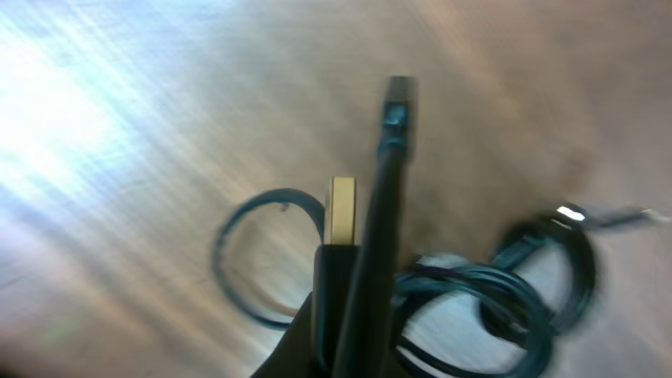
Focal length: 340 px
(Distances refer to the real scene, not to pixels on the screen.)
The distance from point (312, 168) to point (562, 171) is 16 cm.
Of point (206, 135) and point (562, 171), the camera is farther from point (562, 171).
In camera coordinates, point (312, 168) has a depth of 20 cm.
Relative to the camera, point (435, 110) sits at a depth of 20 cm.
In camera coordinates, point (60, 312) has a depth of 22 cm.
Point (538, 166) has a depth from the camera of 22 cm.
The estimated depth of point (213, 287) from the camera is 23 cm.
